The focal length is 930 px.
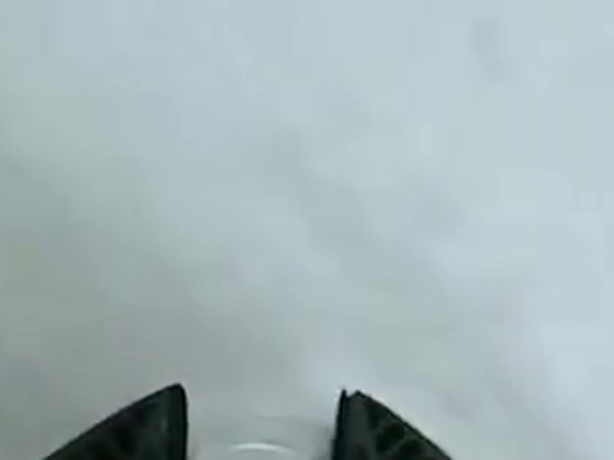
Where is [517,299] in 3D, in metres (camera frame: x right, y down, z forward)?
(0.030, 0.010, 0.136)

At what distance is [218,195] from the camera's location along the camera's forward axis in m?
0.13

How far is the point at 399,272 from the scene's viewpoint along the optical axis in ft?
0.44

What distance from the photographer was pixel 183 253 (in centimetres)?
13.5

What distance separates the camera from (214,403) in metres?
0.14

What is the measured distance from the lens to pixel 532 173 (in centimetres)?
13.3

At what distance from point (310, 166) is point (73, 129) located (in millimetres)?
34

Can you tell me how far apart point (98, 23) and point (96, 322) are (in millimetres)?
42

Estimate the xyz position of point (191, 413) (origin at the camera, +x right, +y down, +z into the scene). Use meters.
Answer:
(-0.017, 0.028, 0.139)

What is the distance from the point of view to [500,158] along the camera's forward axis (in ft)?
0.44

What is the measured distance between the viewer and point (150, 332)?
13.7cm

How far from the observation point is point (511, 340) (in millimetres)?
137

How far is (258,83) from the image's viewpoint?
0.430 feet

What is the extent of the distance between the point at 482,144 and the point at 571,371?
0.04 meters

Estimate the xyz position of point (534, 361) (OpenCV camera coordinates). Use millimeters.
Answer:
(33, 19, 138)

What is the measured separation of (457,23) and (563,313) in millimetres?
44

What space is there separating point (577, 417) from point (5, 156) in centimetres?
9.2
